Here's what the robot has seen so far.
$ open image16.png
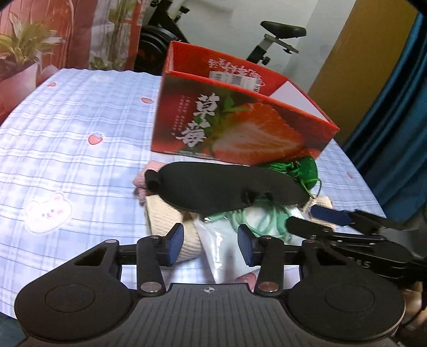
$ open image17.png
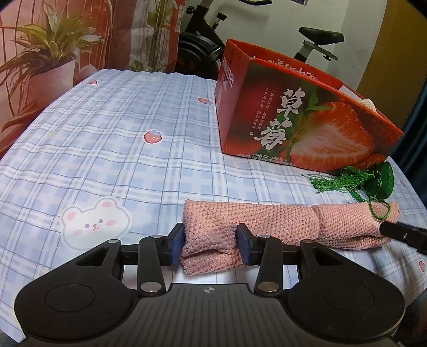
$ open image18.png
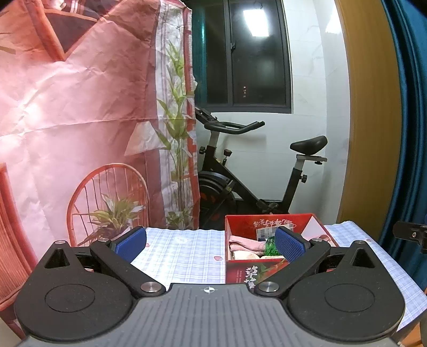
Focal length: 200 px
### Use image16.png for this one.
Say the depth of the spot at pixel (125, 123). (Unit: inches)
About 12.4 inches.

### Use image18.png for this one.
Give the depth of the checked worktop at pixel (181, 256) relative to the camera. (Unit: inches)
About 24.7 inches.

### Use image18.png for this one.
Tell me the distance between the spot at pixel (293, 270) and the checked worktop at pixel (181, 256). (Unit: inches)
About 24.1 inches.

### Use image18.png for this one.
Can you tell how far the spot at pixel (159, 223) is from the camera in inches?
About 36.3 inches.

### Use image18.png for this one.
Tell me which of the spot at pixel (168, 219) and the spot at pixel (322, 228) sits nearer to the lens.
The spot at pixel (322, 228).

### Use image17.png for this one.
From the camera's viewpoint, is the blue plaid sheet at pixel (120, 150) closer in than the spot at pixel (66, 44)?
Yes.

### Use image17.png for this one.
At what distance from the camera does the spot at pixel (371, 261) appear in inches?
About 6.8 inches.

